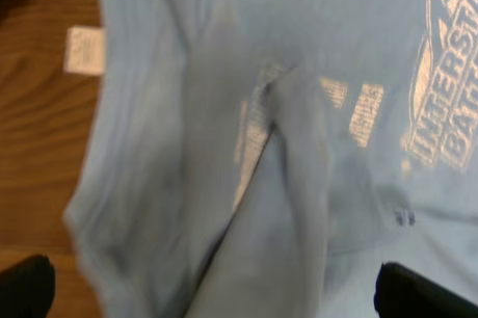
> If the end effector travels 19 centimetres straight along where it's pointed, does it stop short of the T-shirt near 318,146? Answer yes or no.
No.
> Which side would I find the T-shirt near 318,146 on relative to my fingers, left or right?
Looks like right.
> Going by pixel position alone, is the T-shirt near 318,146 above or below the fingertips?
The T-shirt near 318,146 appears above the fingertips in the 2D image.
